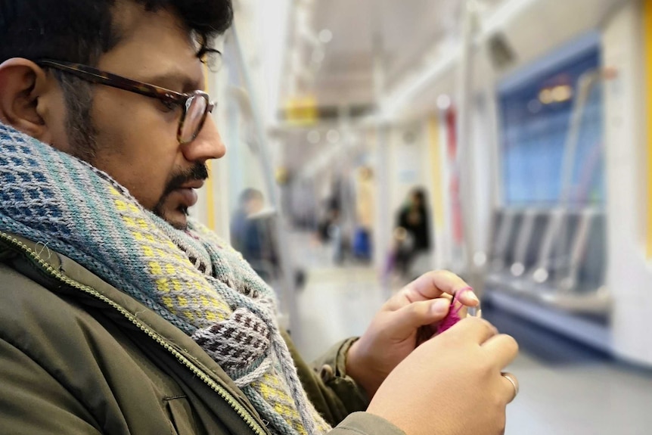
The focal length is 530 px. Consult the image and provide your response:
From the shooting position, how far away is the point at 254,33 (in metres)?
4.52

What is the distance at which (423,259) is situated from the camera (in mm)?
6012

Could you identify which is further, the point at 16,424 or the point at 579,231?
the point at 579,231

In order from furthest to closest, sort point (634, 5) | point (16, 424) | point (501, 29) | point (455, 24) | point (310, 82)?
point (310, 82)
point (455, 24)
point (501, 29)
point (634, 5)
point (16, 424)

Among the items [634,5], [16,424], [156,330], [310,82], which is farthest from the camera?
[310,82]

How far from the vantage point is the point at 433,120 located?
796 centimetres

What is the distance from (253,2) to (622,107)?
296 cm

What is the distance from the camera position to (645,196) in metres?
3.60

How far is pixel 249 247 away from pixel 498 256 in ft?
14.8

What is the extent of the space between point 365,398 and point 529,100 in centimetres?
631

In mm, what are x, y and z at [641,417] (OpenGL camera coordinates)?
(1619, -1030, -2736)

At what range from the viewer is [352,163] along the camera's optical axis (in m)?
9.95

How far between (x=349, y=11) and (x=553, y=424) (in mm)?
4091

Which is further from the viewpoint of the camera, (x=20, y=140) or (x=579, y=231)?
(x=579, y=231)

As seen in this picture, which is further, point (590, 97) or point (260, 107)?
point (590, 97)

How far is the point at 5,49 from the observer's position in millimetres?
631

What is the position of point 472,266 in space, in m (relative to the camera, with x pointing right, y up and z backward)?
(0.85, -0.29, -3.10)

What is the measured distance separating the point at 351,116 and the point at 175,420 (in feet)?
22.0

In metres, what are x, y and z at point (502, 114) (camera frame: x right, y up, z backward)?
(2.41, 1.40, -7.27)

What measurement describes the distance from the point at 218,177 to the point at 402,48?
6.38 m

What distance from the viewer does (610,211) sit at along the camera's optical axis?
387cm

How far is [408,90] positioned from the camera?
6.97 meters

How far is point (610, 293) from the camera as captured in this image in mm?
3846
